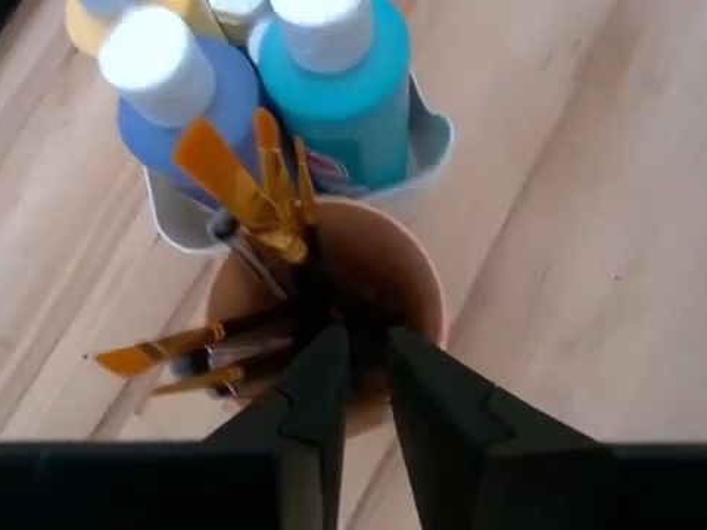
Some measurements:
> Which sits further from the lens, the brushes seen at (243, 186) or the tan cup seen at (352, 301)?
the tan cup
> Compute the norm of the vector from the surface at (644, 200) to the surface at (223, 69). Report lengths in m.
0.237m
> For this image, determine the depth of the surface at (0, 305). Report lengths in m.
0.296m
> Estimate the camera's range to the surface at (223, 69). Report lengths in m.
0.148m
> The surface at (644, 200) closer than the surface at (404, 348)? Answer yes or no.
no
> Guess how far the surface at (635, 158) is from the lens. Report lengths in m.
0.276m
